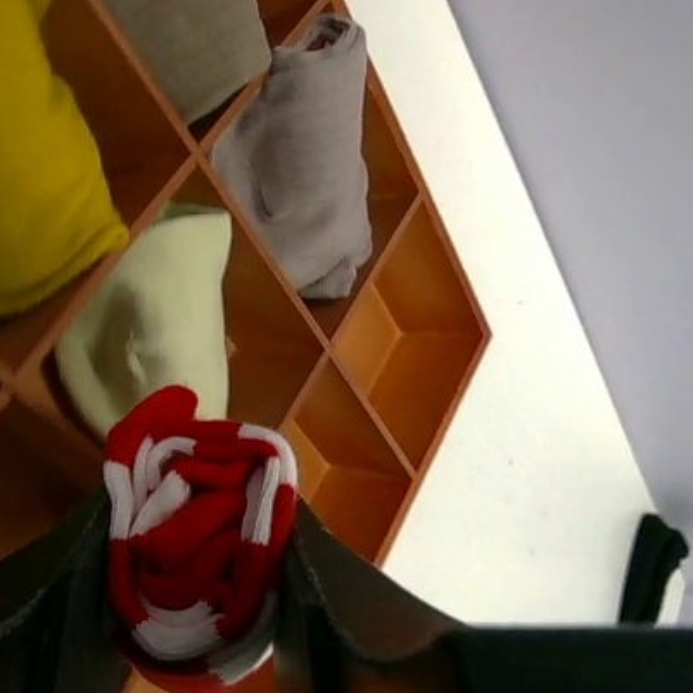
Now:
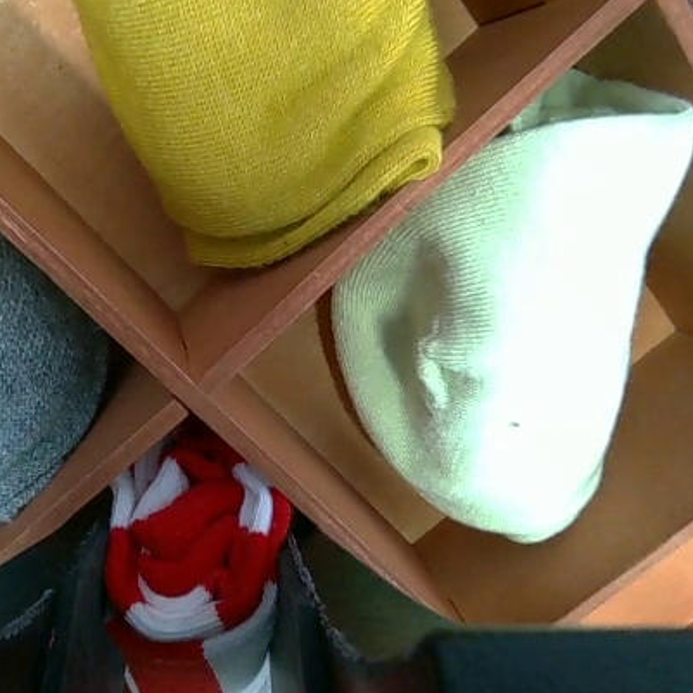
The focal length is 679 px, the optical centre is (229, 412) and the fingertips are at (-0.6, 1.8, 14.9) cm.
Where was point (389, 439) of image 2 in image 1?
[105, 428]
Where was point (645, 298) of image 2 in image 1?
[225, 315]
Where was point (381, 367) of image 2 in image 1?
[95, 378]
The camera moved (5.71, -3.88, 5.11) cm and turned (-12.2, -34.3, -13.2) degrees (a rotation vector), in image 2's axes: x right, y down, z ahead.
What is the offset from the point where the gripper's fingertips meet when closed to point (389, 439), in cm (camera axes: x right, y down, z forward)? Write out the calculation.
Same point in image 1: (105, 428)
Lens distortion: small
With the camera's turn undone = (105, 428) rotated by (12.2, 34.3, 13.2) degrees = (549, 294)
Parallax in x = 549 − 389 = 160 px
Pixels from centre = 549 − 229 = 320 px
Depth = (focal length × move right − pixels from centre × move ahead) ÷ parallax = (679 × 5.71 − 320 × 5.11) ÷ 160 = (3877.09 − 1635.2) ÷ 160 = 2241.89 ÷ 160 = 14.0 cm
Right of the camera = (x − centre x) × depth ÷ focal length = (389 − 229) × 14.0 ÷ 679 = 3.3 cm
Down from the camera = (y − centre y) × depth ÷ focal length = (439 − 412) × 14.0 ÷ 679 = 0.6 cm
Offset = (right, down, depth) − fingertips = (3.3, 0.6, 14.0) − (-0.6, 1.8, 14.9) = (3.9, -1.2, -0.9) cm
Between the fingers? maybe
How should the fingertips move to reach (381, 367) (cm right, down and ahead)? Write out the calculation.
Same point in image 1: (95, 378)
Lens distortion: small
With the camera's turn undone = (95, 378) rotated by (12.2, 34.3, 13.2) degrees = (552, 236)
Parallax in x = 552 − 381 = 171 px
Pixels from centre = 552 − 229 = 323 px
Depth = (focal length × move right − pixels from centre × move ahead) ÷ parallax = (679 × 5.71 − 323 × 5.11) ÷ 171 = (3877.09 − 1650.53) ÷ 171 = 2226.56 ÷ 171 = 13.0 cm
Right of the camera = (x − centre x) × depth ÷ focal length = (381 − 229) × 13.0 ÷ 679 = 2.9 cm
Down from the camera = (y − centre y) × depth ÷ focal length = (367 − 412) × 13.0 ÷ 679 = -0.9 cm
Offset = (right, down, depth) − fingertips = (2.9, -0.9, 13.0) − (-0.6, 1.8, 14.9) = (3.5, -2.7, -1.9) cm
Between the fingers? no
